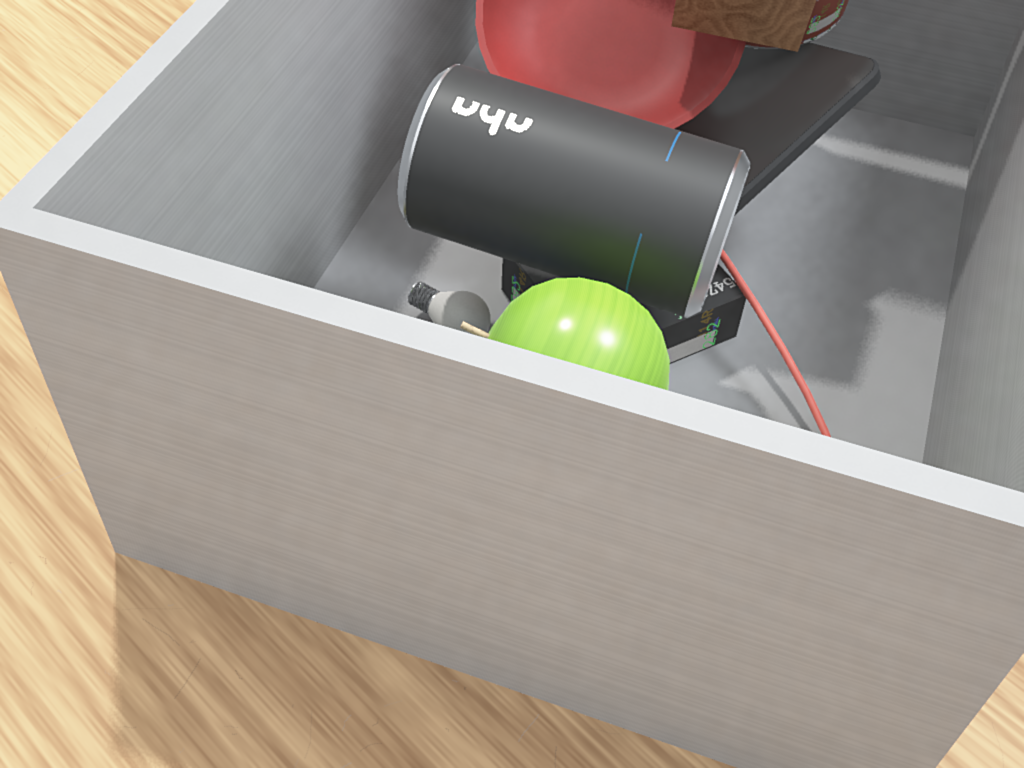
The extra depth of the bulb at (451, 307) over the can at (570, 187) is 8.8 centimeters.
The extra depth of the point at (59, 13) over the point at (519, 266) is 16.8 centimeters.
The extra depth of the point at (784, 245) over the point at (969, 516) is 30.2 centimeters.
